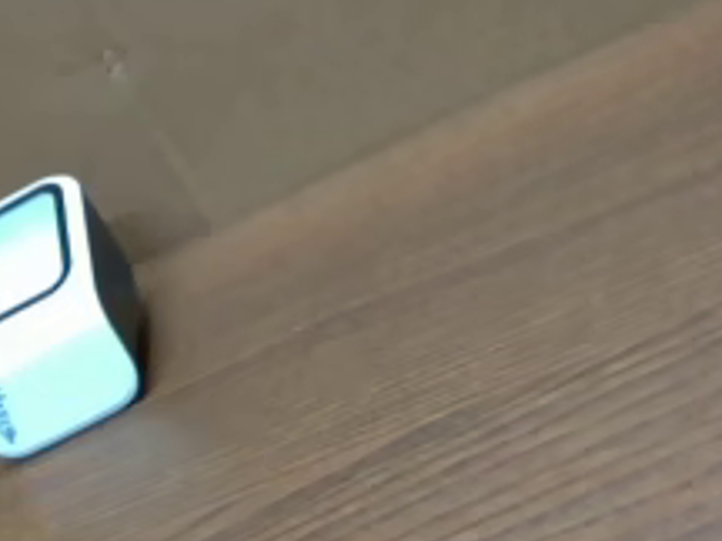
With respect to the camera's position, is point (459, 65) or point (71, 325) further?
point (459, 65)

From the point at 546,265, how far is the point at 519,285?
14 mm

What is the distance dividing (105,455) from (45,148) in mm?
219

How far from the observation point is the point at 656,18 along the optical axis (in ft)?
2.00

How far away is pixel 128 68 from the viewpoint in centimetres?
61.5

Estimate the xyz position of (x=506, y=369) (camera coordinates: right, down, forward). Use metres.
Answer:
(0.054, 0.037, 0.423)

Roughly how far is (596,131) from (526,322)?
139mm

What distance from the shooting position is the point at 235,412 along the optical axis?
0.48 metres

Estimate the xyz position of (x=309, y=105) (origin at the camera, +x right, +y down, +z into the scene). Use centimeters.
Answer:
(-3.2, -9.7, 63.0)

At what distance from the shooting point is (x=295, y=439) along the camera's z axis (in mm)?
449

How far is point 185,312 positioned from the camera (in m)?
0.59

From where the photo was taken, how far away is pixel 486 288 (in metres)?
0.47

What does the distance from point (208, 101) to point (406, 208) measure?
0.14 m

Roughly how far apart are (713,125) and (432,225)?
0.14 metres

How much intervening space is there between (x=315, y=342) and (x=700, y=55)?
24.0cm

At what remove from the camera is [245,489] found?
437mm

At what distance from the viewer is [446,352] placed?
0.45 meters

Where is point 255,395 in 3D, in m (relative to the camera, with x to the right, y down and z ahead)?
(-0.048, 0.055, 0.487)

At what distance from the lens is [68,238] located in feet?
1.79
